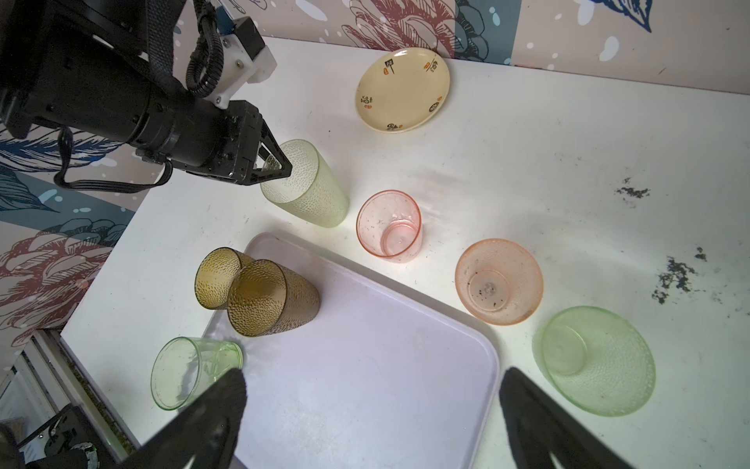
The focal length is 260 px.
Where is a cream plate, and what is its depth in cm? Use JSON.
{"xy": [402, 90], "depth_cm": 43.1}
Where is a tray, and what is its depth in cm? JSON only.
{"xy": [373, 386], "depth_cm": 31.5}
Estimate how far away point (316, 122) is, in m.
0.469
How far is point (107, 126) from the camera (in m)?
0.174
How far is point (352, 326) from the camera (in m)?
0.344
